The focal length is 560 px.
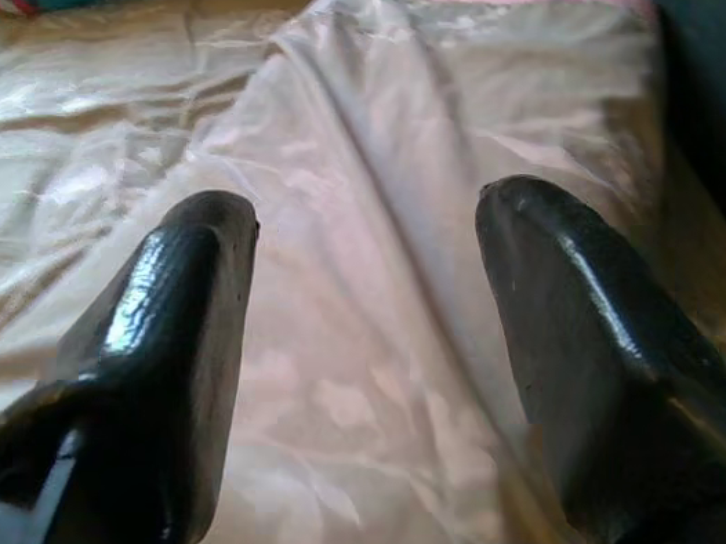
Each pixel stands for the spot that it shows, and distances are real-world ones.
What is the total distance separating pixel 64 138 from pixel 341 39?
0.363 metres

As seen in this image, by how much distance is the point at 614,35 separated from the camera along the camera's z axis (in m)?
0.415

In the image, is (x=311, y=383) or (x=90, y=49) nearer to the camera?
(x=311, y=383)

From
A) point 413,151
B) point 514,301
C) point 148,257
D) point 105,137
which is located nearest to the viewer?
point 148,257

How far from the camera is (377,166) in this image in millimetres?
371

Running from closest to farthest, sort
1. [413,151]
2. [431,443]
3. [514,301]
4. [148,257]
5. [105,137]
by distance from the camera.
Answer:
[148,257] < [514,301] < [431,443] < [413,151] < [105,137]

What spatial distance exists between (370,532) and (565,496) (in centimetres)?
15.9

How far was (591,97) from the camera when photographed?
0.372 m

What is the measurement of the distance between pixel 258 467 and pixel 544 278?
7.86 inches

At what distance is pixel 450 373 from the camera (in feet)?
0.789

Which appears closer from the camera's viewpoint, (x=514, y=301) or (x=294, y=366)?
(x=514, y=301)

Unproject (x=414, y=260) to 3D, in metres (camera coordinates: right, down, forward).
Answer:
(0.028, -0.006, 0.304)

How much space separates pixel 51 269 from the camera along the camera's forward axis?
19.53 inches

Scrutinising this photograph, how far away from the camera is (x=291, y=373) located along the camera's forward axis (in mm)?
272

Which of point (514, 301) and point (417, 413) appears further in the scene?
point (417, 413)

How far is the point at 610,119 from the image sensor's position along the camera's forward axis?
1.175 feet

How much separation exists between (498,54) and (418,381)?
0.957ft

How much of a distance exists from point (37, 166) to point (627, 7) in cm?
60.9

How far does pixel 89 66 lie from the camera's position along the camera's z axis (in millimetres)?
732

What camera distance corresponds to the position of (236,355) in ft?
0.295

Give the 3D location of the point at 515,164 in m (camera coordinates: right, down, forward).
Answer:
(0.094, -0.066, 0.341)

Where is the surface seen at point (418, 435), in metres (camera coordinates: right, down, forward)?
(0.023, 0.069, 0.234)

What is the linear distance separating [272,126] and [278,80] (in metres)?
0.066
